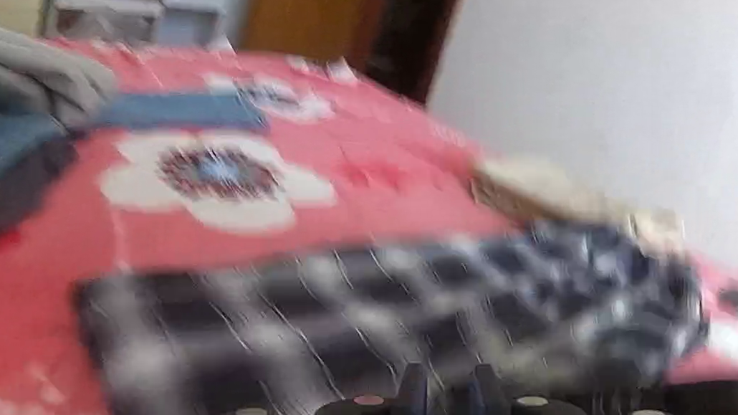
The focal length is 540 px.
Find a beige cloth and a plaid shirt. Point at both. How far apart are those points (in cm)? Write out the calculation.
Beige cloth: at (521, 186), depth ≈ 63.6 cm
Plaid shirt: at (553, 303), depth ≈ 36.8 cm
Difference across the image ≈ 11.6 cm
Depth difference = 63.6 − 36.8 = 26.8 cm
Straight-line distance = √(difference across the image² + depth difference²) = √(11.6² + 26.8²) = 29.2 cm
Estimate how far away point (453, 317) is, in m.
0.315
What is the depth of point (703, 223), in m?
1.405
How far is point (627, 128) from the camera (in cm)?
156.4
